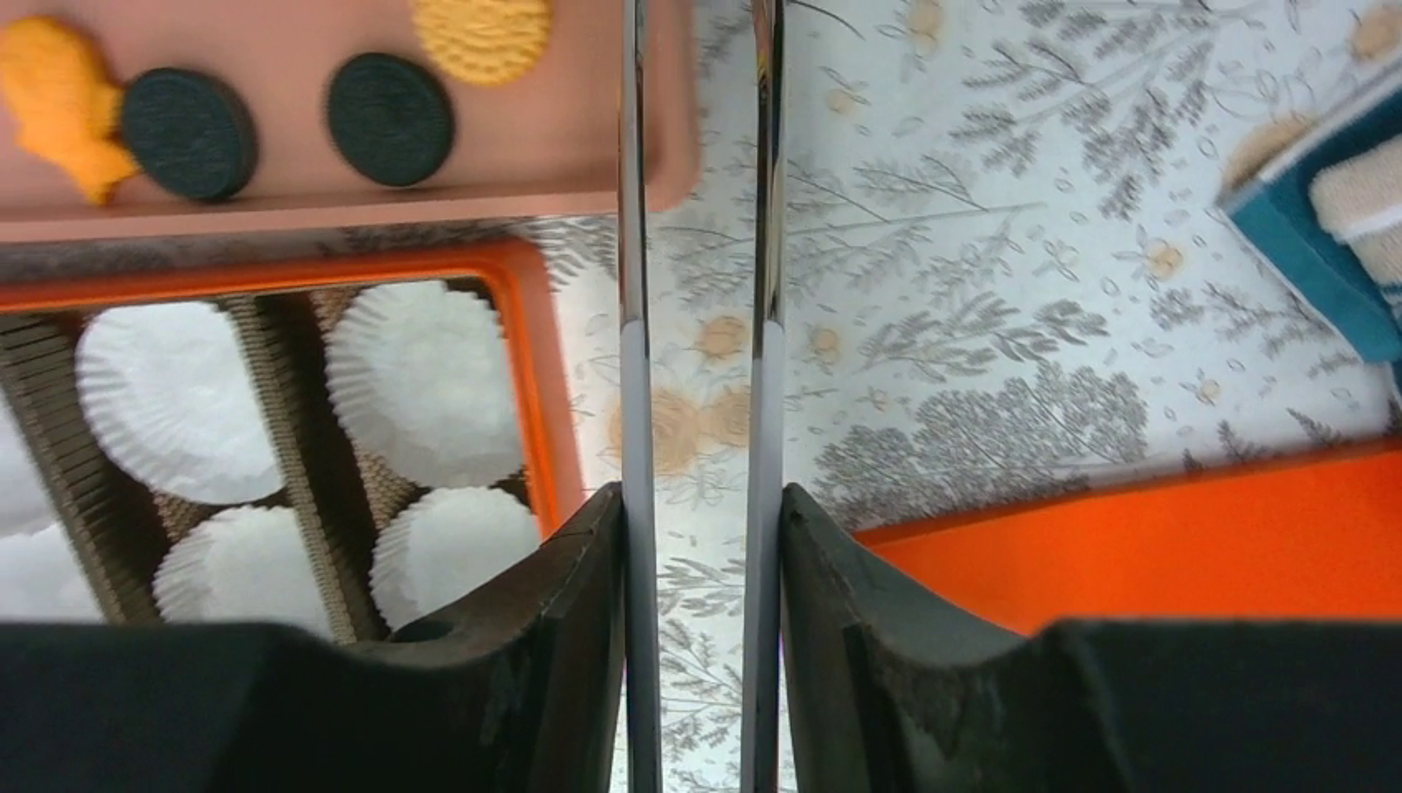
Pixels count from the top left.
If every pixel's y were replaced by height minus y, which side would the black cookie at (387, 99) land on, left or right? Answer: left
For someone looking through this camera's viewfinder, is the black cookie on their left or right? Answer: left
